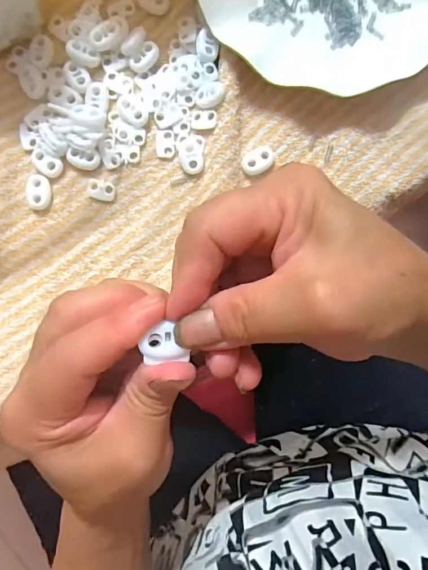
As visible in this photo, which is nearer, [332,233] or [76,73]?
[332,233]

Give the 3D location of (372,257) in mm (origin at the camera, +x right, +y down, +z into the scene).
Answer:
(54, -9, 145)

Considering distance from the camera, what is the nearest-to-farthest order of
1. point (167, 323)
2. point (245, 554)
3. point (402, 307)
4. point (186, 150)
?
1. point (402, 307)
2. point (167, 323)
3. point (245, 554)
4. point (186, 150)

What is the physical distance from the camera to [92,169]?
0.933ft

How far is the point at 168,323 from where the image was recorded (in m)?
0.168

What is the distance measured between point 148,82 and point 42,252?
5.27 inches

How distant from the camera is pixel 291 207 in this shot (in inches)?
6.00

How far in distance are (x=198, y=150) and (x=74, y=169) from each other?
3.30 inches

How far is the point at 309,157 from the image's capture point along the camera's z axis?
0.288 m

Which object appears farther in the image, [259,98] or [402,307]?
[259,98]

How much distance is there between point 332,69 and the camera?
27.8cm

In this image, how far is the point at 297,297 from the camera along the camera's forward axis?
5.59 inches

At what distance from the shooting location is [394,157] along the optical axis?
0.288 meters

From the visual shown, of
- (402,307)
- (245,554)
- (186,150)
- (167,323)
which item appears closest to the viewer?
(402,307)

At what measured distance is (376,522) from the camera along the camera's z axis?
0.607ft

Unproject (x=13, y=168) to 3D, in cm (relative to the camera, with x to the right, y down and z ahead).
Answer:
(-13.2, -7.7, 28.4)

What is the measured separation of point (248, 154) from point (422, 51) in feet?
0.432

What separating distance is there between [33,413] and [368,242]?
0.460 feet

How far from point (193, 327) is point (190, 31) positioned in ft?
0.714

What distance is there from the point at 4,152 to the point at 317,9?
0.232 metres

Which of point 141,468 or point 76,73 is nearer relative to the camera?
point 141,468

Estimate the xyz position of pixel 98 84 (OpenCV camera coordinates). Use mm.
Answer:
(-76, -133, 282)

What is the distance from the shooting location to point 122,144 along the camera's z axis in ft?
0.927
